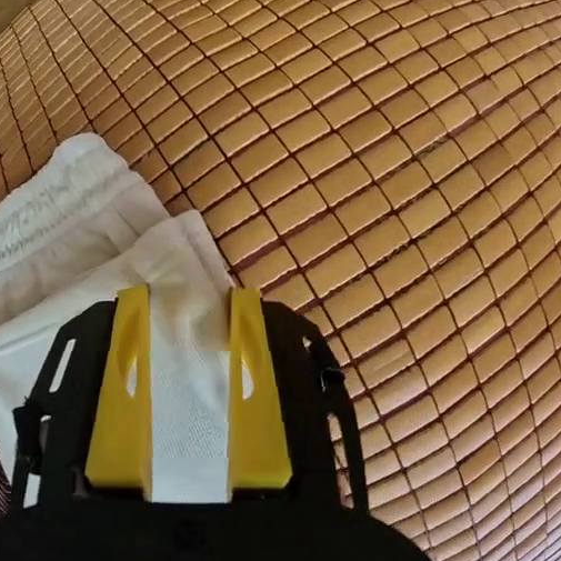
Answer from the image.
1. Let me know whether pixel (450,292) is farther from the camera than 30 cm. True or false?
False
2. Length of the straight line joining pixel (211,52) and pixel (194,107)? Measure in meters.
0.062
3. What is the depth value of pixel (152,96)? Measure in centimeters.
23.4
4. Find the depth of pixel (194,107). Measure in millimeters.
230
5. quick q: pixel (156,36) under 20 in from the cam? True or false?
True
